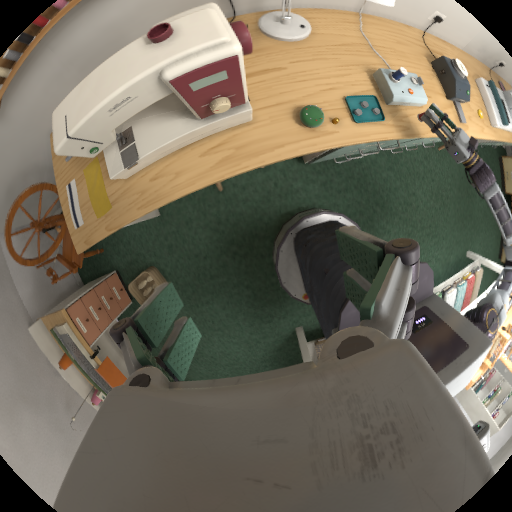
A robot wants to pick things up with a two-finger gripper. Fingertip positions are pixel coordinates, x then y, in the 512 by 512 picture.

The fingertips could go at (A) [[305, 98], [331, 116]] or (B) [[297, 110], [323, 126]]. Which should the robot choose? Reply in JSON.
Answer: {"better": "B", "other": "slips"}

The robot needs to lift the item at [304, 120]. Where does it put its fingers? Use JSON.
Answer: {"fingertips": [[297, 108], [324, 127]]}

